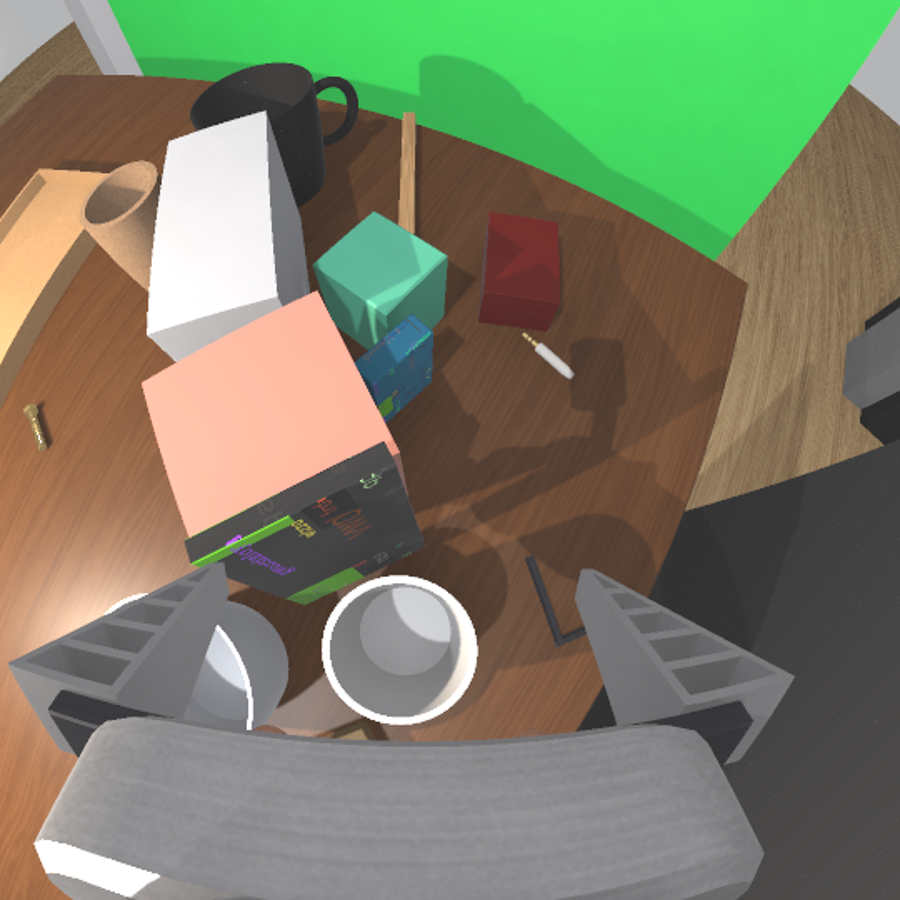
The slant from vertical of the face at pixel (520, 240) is 90°.
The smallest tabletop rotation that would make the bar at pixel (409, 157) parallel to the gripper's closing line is 90°.
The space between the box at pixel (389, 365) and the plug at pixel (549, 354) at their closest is 74 mm.
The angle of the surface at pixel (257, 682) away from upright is 1°.
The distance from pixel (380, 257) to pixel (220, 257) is 92 mm.
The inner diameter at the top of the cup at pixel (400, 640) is 65 mm.
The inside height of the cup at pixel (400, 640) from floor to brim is 76 mm.
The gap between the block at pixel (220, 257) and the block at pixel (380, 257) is 13 mm.
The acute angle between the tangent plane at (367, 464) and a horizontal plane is 10°.
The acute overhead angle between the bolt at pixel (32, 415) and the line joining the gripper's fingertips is 52°.
